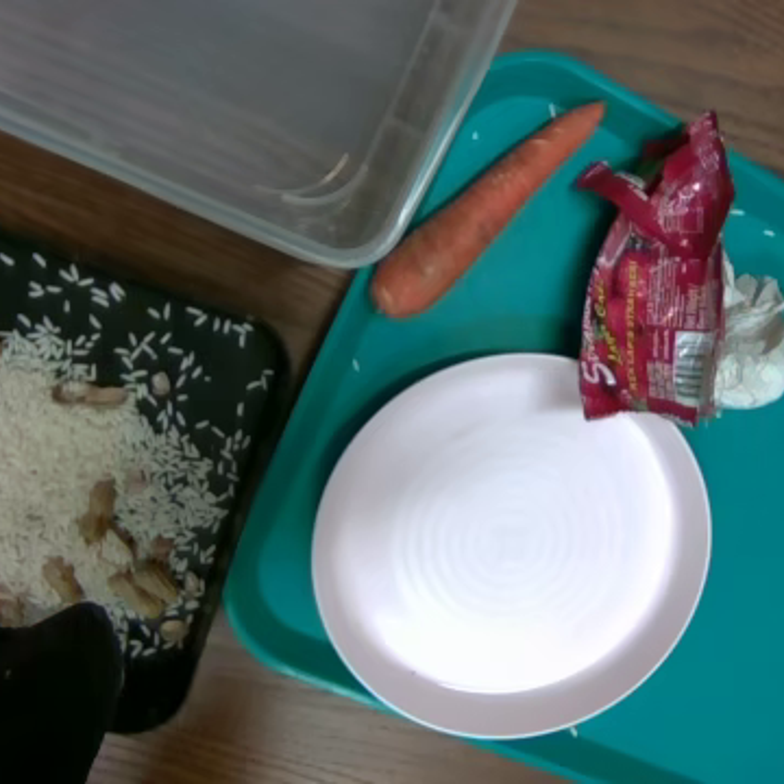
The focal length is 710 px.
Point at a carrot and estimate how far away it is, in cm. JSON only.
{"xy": [438, 251], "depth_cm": 29.2}
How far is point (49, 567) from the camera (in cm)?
31.2
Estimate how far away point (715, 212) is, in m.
0.30
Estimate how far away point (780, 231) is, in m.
0.34
